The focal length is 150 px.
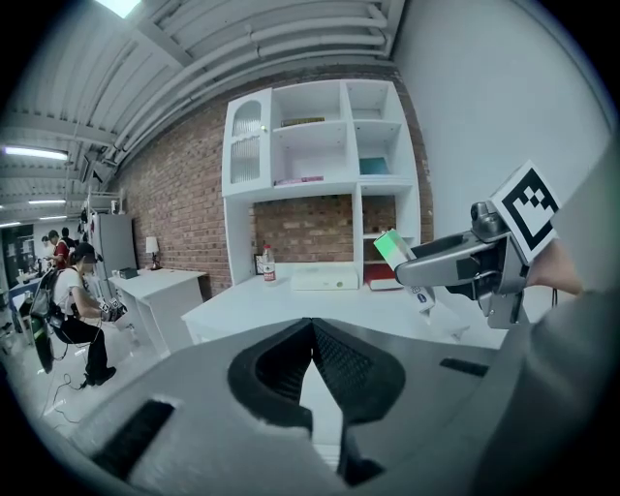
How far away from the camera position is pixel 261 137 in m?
0.633

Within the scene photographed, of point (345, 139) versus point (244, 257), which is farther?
point (244, 257)

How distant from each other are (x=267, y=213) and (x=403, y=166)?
898 millimetres

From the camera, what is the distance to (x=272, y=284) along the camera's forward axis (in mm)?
766

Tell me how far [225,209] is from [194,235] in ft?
2.465

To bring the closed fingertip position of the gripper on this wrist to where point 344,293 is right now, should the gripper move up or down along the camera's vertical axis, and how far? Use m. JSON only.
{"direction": "down", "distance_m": 0.160}

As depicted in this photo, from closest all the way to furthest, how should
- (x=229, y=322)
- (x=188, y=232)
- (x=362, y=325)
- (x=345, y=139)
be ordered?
(x=362, y=325) → (x=229, y=322) → (x=345, y=139) → (x=188, y=232)

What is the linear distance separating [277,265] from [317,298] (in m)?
0.454

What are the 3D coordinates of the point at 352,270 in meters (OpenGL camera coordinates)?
(0.224, -0.126, -0.738)

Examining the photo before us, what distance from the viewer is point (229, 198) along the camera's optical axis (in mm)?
743

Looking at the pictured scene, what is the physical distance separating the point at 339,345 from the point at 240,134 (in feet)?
3.224

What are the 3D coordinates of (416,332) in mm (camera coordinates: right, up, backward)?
(304, -245, -325)

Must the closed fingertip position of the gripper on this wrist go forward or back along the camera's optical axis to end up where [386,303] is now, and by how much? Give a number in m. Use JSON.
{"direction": "forward", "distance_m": 0.399}

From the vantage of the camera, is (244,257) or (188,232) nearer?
(244,257)

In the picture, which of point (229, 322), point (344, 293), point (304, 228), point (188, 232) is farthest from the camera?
point (188, 232)

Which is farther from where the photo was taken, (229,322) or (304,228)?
(304,228)

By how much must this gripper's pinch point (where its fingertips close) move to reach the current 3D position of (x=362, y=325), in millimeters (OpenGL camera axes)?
(156, -190, -291)

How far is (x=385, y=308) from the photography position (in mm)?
479

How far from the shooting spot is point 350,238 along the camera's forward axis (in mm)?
958

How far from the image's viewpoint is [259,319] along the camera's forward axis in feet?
1.537

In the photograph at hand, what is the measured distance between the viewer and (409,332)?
13.07 inches

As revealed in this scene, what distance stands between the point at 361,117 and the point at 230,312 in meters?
1.361

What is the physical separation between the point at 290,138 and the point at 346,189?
0.438 m

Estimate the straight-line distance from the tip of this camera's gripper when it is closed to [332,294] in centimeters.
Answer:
56.3

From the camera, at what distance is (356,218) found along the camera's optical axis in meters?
0.718

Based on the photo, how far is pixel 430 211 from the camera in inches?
33.67

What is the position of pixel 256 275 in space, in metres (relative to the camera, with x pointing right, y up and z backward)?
(-0.372, -0.205, -0.987)
